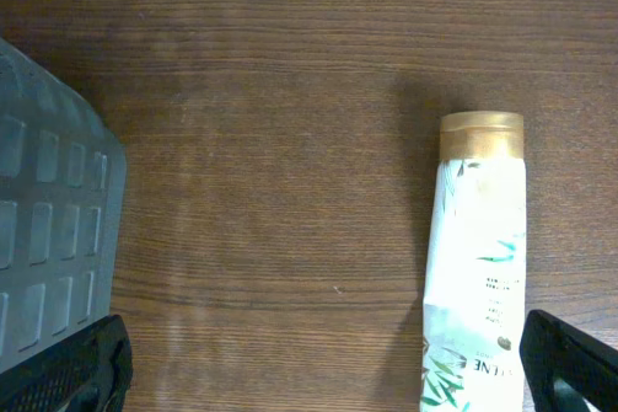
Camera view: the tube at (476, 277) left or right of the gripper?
right
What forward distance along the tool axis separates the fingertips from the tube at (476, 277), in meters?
about 0.122 meters
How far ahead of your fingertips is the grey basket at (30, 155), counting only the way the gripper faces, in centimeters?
about 8.8 centimeters
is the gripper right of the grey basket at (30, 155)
yes
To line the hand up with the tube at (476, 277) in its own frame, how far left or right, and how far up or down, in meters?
0.089 meters right / 0.078 meters down
